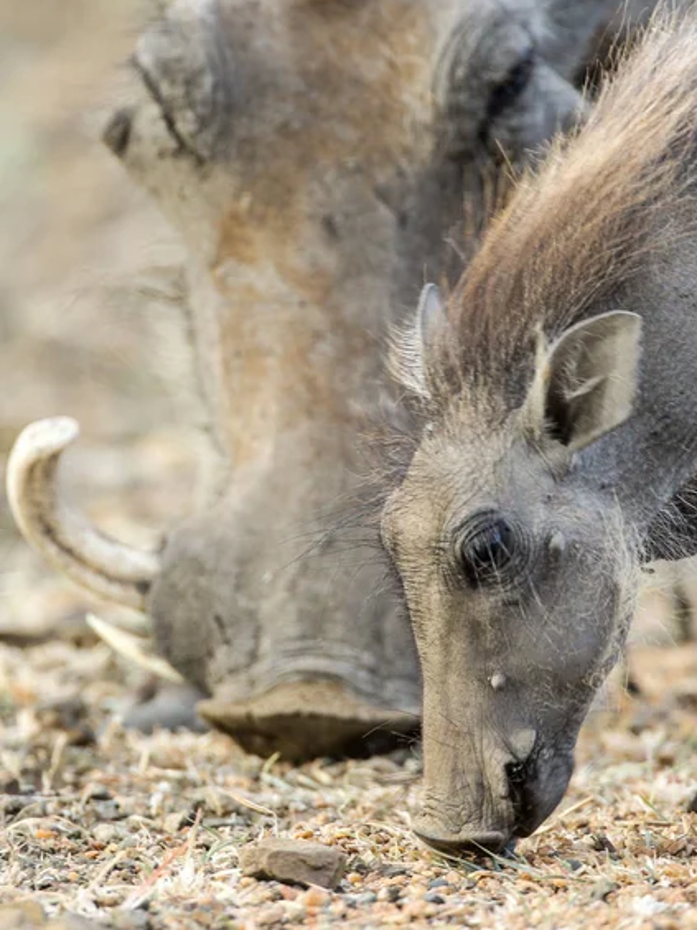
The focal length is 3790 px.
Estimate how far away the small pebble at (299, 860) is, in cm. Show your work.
Edges: (239, 856), (345, 868)
Actual size ≈ 16.7 cm
Size in pixels = √((345 − 239)² + (868 − 856)²) = 107 px
Distance = focal length × actual size ÷ size in pixels = 3790 × 16.7 ÷ 107 = 591.5 cm
